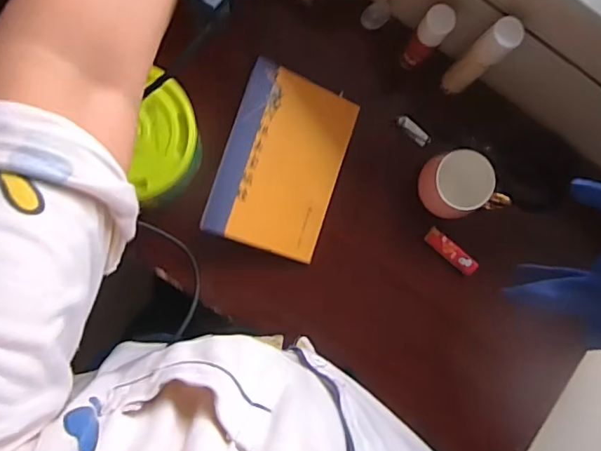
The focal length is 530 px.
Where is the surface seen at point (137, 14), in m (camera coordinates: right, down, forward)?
(-0.090, -0.116, 0.306)

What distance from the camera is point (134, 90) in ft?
1.025

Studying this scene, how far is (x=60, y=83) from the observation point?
273 millimetres

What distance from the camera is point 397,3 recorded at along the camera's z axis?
655 millimetres

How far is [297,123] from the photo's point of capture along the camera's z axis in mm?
649

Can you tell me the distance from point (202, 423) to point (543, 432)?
577 mm

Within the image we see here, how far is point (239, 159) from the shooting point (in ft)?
2.059

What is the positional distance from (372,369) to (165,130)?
1.329 feet

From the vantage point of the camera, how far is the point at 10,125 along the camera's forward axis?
0.774ft

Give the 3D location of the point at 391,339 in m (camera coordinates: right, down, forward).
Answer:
(0.124, 0.155, 0.709)

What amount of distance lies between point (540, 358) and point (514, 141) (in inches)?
11.34

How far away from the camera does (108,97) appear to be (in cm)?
29.0

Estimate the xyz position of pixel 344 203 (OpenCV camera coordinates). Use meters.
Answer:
(0.059, -0.028, 0.694)

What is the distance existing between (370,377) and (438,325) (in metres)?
0.116

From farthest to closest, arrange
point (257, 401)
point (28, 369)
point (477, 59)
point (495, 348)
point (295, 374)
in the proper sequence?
point (495, 348) > point (477, 59) > point (295, 374) > point (257, 401) > point (28, 369)

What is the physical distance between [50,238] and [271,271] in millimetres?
483

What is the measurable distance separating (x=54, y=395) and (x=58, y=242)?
63 millimetres

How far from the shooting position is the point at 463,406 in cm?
68.5

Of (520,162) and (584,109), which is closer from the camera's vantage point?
(520,162)

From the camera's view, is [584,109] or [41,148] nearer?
[41,148]

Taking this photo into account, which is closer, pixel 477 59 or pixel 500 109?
pixel 477 59

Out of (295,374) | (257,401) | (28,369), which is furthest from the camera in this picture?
(295,374)

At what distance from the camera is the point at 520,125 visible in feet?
2.336
